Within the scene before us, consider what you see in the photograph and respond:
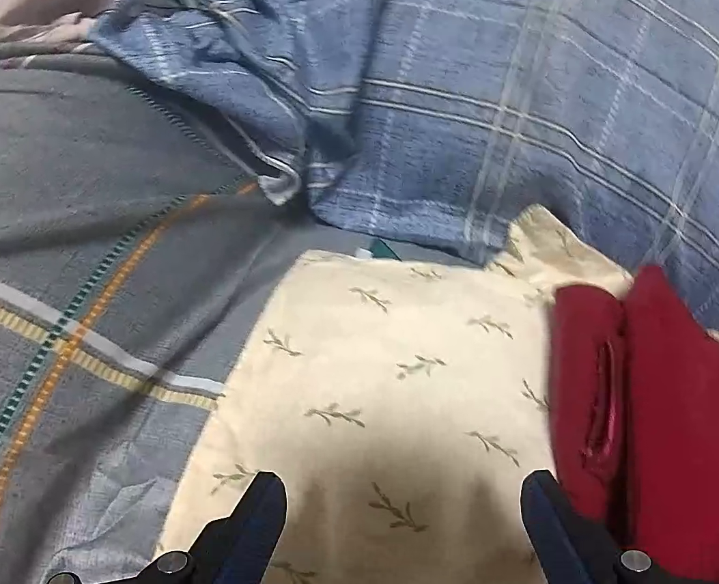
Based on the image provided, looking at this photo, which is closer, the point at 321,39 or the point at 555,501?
the point at 555,501

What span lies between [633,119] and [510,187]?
0.373 feet

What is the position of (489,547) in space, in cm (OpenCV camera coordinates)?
(4.4, 8.6, 12.2)

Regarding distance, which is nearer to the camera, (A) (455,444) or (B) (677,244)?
(A) (455,444)

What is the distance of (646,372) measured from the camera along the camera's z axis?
15.7cm

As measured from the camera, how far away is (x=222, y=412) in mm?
150

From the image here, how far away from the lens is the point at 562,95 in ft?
0.836

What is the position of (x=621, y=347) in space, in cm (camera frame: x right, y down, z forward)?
(12.6, 2.3, 17.8)

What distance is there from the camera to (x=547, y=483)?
0.090m

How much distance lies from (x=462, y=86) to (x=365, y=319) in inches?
7.13

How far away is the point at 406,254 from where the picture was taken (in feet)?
0.893

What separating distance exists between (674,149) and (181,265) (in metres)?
0.336

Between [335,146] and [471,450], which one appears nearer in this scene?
[471,450]

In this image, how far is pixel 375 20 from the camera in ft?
0.811

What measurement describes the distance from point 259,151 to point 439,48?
139 mm

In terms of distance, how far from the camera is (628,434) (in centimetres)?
14.5

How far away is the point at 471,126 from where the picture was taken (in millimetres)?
272

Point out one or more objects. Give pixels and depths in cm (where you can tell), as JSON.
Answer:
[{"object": "grey plaid cover", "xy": [22, 257]}, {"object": "cream pillow", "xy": [384, 421], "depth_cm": 15.2}, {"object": "blue plaid quilt", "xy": [569, 79], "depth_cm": 25.1}]
